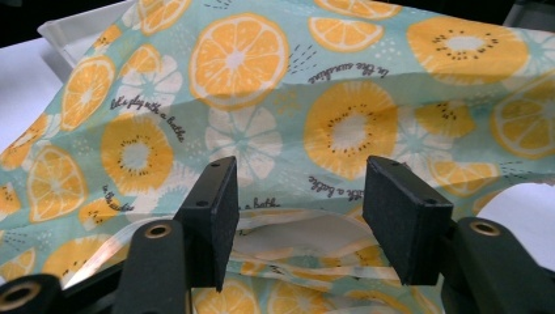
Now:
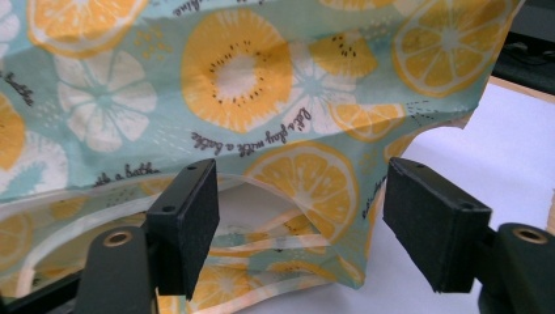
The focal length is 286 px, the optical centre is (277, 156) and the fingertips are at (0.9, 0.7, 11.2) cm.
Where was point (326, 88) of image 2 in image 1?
[426, 146]
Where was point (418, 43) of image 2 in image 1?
[518, 111]
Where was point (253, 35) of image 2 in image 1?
[369, 100]
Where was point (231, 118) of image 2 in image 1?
[342, 166]
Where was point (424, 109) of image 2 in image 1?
[518, 169]
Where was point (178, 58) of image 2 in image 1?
[305, 114]
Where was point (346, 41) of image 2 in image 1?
[449, 107]
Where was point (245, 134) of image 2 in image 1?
[353, 181]
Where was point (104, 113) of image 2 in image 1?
[240, 154]
